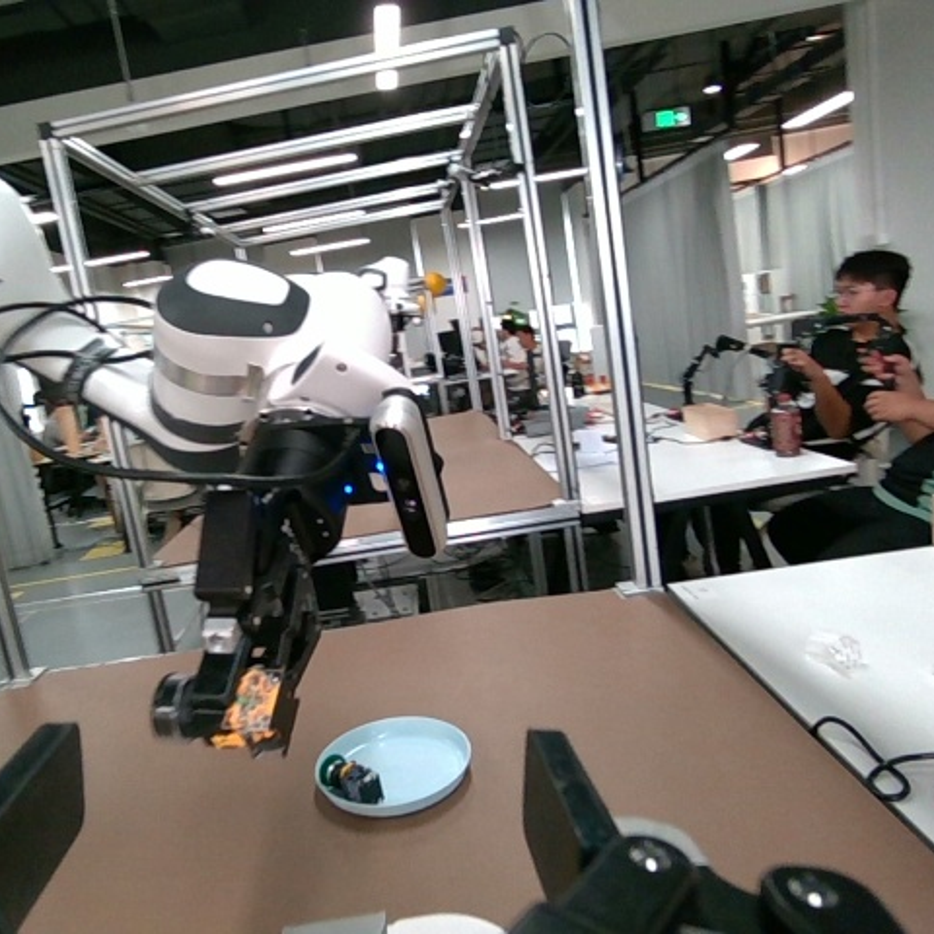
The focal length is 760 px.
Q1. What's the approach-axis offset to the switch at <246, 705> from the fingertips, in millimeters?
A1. Close to 265 mm.

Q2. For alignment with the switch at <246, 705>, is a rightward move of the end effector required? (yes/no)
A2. no

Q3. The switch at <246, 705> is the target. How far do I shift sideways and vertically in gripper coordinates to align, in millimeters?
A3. Move 54 mm to the left and 109 mm down.

